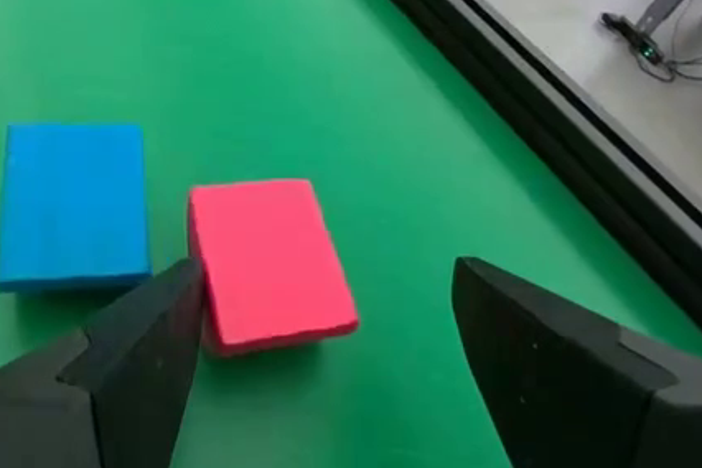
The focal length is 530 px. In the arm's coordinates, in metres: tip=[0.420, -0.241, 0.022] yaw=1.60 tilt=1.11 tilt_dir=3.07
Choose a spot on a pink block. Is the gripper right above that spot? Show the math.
Pink block: pixel (269, 262)
Spot straight below the gripper: (325, 281)
Error right in the image ≈ -0.012 m
Error up in the image ≈ 0.003 m
Image right, in the arm's axes = (cos(yaw), sin(yaw)) = (cos(1.60), sin(1.60)) = (-0.029, 1.000)
Image up, in the arm's axes = (-sin(yaw), cos(yaw)) = (-1.000, -0.029)
Move = error right × image right + error up × image up = -0.012 × (-0.029, 1.000) + 0.003 × (-1.000, -0.029) = (-0.003, -0.012) m
Target = tip + move = (0.420, -0.241) + (-0.003, -0.012) = (0.417, -0.253) m
Length of the move = √((-0.003)² + (-0.012)²) = 0.012 m
Lined up (within 0.02 m)? 0.012 < 0.02, so yes
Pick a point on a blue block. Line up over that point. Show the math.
Blue block: pixel (71, 206)
Spot straight below the gripper: (325, 281)
Error right in the image ≈ -0.054 m
Error up in the image ≈ 0.013 m
Image right, in the arm's axes = (cos(yaw), sin(yaw)) = (cos(1.60), sin(1.60)) = (-0.029, 1.000)
Image up, in the arm's axes = (-sin(yaw), cos(yaw)) = (-1.000, -0.029)
Move = error right × image right + error up × image up = -0.054 × (-0.029, 1.000) + 0.013 × (-1.000, -0.029) = (-0.011, -0.054) m
Target = tip + move = (0.420, -0.241) + (-0.011, -0.054) = (0.409, -0.295) m
Length of the move = √((-0.011)² + (-0.054)²) = 0.055 m
Lined up before the move (within 0.02 m)? 0.055 ≥ 0.02, so no
